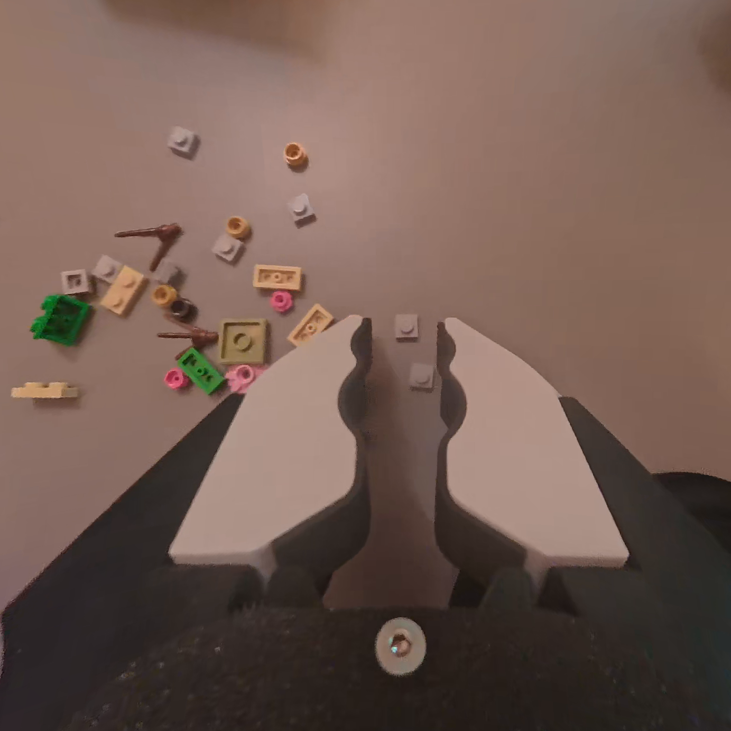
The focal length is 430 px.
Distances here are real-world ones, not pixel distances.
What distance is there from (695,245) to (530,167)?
2.62 inches

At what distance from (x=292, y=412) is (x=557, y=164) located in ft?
0.439

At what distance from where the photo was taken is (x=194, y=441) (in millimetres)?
85

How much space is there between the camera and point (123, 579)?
0.063m

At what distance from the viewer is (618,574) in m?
0.058

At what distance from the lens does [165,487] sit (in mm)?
76

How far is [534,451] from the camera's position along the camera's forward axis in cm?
7.8

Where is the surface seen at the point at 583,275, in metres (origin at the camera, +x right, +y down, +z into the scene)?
(0.080, -0.033, 0.146)

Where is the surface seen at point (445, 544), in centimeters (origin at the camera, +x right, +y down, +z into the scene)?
(1.5, 3.2, 7.5)

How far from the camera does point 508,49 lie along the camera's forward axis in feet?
0.498

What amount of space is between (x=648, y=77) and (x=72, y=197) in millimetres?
218

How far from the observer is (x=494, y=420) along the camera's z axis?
0.086 m

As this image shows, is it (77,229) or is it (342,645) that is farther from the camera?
(77,229)

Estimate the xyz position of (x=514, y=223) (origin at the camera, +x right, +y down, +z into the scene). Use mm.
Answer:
(55, -52, 150)

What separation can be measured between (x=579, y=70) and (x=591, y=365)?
111mm

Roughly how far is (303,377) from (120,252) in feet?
0.348

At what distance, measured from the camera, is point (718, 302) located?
141 mm

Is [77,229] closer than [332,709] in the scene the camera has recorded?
No

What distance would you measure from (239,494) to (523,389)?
0.062 metres

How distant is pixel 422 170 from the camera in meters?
0.154
